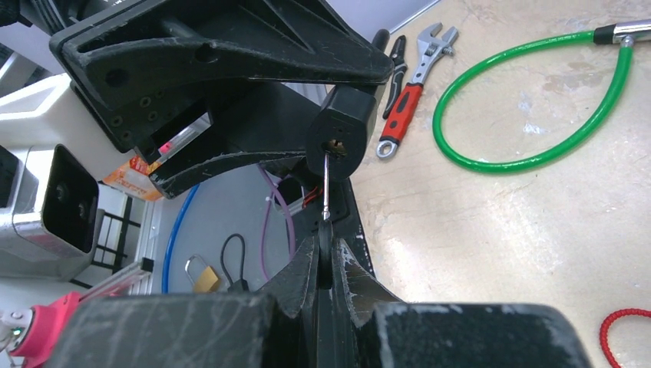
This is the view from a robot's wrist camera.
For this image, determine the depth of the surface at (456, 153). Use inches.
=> 17.1
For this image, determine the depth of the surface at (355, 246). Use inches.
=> 18.4
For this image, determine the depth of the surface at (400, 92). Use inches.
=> 21.4
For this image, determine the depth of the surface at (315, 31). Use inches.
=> 6.0
